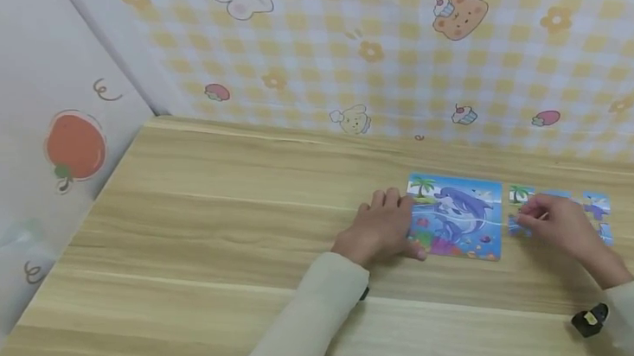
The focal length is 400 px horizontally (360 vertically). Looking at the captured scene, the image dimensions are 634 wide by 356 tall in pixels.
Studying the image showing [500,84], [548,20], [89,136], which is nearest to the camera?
[548,20]

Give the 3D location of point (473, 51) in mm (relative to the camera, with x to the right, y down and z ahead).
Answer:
(202, -186, 506)

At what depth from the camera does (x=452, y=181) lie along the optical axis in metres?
0.613

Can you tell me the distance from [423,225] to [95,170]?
488mm

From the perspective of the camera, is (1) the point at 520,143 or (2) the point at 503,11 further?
(1) the point at 520,143

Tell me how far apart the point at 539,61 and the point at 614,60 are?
0.305ft

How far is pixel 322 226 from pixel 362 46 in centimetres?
28.0

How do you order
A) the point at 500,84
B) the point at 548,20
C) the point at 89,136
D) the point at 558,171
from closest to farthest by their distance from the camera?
1. the point at 548,20
2. the point at 500,84
3. the point at 558,171
4. the point at 89,136

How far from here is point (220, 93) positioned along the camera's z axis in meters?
0.687

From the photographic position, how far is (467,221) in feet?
1.848

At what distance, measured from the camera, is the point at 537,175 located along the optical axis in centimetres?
60.2

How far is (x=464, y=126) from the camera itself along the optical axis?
62.2 cm

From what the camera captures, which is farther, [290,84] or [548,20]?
[290,84]

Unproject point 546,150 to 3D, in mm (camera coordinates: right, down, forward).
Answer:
(376, -53, 609)

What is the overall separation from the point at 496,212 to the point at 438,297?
170 millimetres

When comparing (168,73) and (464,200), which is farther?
(168,73)

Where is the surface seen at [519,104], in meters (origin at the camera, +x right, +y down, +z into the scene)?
(0.295, -0.122, 0.553)

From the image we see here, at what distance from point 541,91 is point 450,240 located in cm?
27.0

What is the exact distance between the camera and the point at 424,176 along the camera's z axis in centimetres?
62.9

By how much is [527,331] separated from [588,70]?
38.9cm

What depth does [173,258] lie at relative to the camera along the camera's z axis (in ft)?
1.950

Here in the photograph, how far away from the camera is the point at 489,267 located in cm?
51.7

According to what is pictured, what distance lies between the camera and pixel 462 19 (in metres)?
0.474
